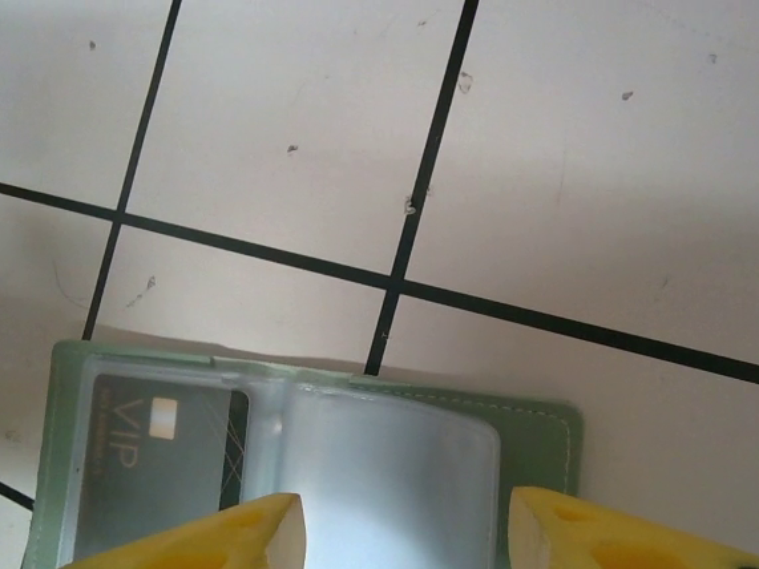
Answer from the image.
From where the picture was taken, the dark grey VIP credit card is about 5.8 inches away.
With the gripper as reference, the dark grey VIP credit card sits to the left.
